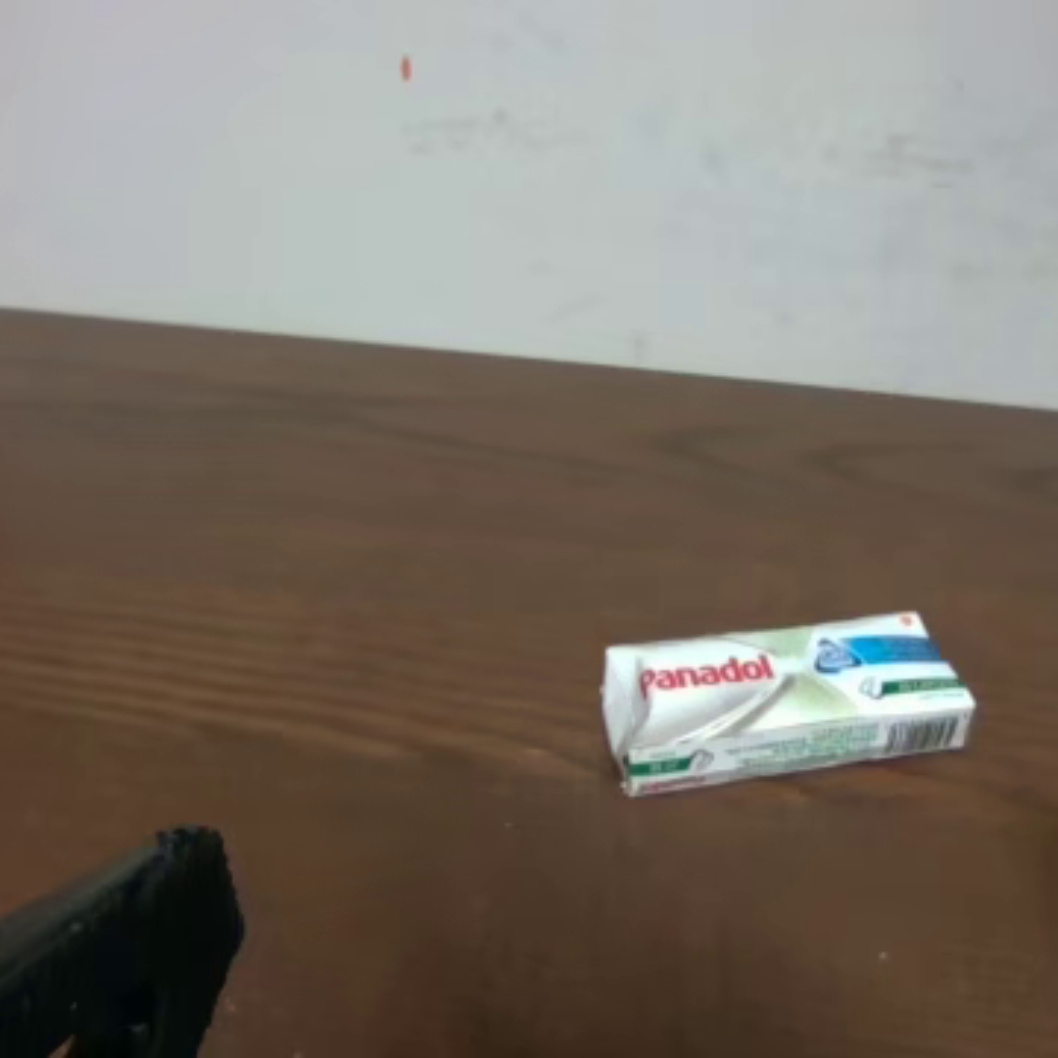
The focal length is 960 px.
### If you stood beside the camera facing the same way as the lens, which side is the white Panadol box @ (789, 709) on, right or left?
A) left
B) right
B

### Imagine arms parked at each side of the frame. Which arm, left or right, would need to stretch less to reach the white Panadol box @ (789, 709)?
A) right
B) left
A

